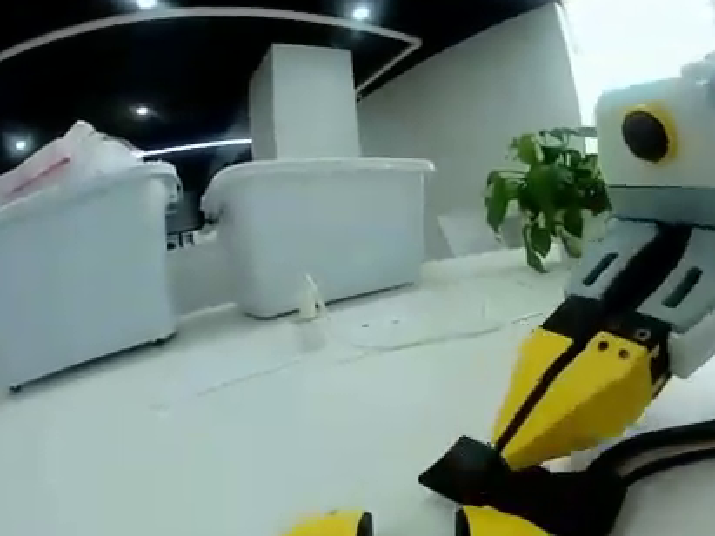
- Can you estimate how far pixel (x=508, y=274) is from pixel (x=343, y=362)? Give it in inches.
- 20.5 in
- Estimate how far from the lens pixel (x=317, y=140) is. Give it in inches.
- 116.5 in
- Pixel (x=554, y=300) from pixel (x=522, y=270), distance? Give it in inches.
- 12.4 in
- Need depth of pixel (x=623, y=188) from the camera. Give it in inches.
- 5.4 in
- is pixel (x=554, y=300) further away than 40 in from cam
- no
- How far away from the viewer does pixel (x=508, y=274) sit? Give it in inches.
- 28.2 in
